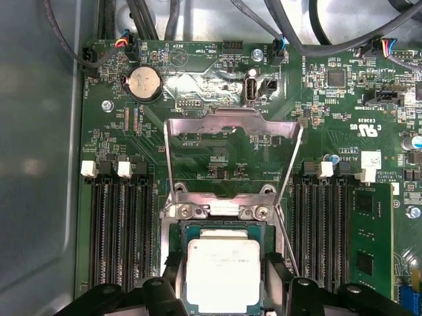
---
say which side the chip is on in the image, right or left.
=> Right.
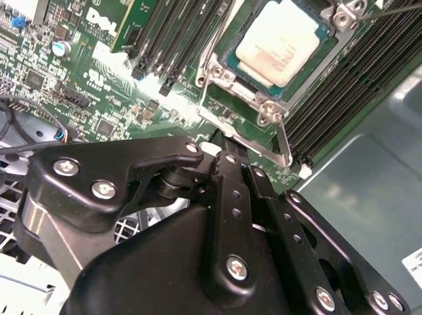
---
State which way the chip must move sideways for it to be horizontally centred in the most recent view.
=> Right.
